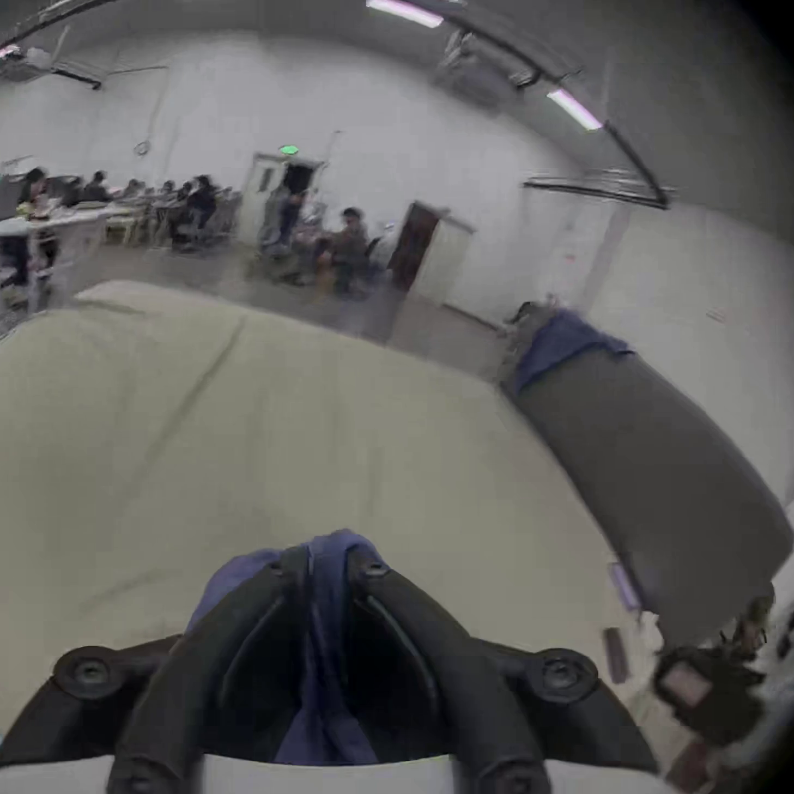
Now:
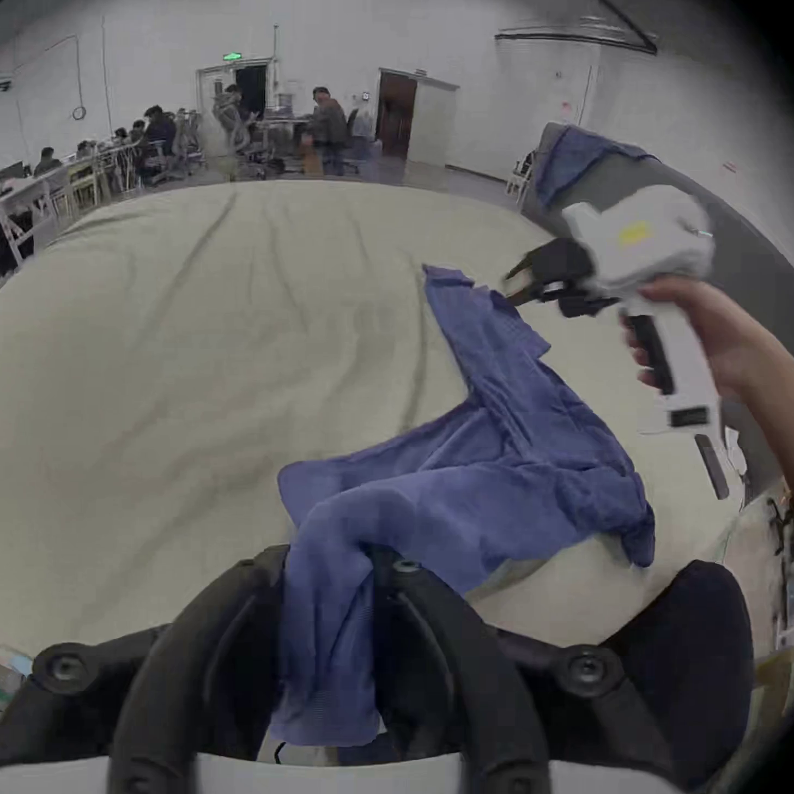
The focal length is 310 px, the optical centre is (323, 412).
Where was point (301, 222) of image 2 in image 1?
[287, 390]
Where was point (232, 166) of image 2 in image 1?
[253, 259]
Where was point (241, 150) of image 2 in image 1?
[266, 246]
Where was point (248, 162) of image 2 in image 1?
[268, 259]
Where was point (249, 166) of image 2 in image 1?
[269, 264]
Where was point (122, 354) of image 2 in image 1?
[102, 506]
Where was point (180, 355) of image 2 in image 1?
[152, 530]
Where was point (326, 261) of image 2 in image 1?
[296, 453]
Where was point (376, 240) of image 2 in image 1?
[348, 430]
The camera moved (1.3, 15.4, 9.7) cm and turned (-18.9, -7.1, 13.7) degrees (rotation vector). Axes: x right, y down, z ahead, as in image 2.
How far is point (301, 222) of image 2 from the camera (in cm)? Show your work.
Match in image 1: (287, 390)
Lens distortion: too large to triangulate
Depth ≈ 65.4 cm
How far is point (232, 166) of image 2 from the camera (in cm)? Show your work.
Match in image 1: (253, 259)
Lens distortion: too large to triangulate
Depth ≈ 324.4 cm
